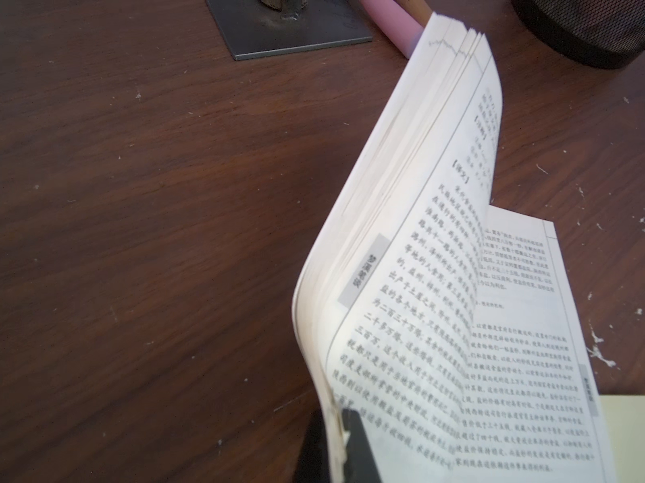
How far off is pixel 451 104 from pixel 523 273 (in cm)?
13.7

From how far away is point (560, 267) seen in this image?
0.200 meters

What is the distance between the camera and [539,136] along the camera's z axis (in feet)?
0.843

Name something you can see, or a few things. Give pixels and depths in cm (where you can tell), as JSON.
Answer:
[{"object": "black mesh bin", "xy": [600, 29]}, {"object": "open book", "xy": [432, 292], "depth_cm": 11.7}, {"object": "metal base plate", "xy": [286, 29], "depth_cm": 26.4}, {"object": "pink handle", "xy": [390, 25], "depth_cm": 27.2}]

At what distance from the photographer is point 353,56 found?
267 mm

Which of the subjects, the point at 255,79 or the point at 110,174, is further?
the point at 255,79

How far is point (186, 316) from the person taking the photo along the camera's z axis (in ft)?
0.515

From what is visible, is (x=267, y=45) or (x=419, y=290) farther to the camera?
(x=267, y=45)

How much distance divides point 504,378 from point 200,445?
17.7cm

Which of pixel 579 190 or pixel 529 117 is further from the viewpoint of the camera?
pixel 529 117

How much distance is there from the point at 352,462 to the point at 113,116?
25.1 centimetres

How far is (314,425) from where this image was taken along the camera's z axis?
82 mm

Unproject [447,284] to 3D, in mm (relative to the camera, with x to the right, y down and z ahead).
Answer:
(58, 19, 122)

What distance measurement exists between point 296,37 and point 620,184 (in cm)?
33.3

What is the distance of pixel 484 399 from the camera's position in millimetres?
155

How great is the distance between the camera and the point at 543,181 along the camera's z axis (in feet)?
0.765

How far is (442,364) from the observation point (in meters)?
0.116

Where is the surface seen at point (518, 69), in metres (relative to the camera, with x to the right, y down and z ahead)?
(0.218, -0.178, 0.296)
